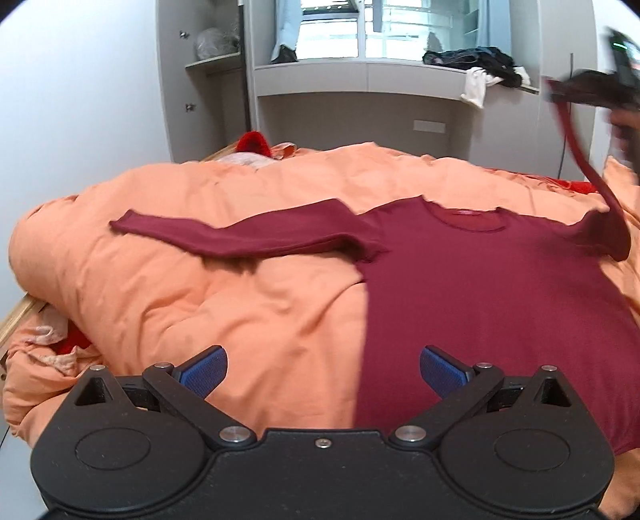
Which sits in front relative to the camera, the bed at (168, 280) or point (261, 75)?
The bed at (168, 280).
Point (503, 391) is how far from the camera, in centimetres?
Around 8.3 centimetres.
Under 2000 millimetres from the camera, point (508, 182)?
Yep.
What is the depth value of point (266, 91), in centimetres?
Around 158.3 centimetres.
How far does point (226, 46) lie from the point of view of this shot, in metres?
Around 1.519 metres.
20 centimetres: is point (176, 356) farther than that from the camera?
Yep.
